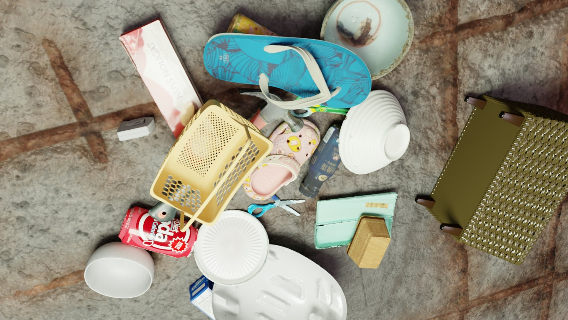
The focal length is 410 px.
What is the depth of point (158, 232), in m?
0.784
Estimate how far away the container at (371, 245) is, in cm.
91.7
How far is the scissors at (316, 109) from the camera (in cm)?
80.9
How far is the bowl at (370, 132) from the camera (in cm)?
80.1
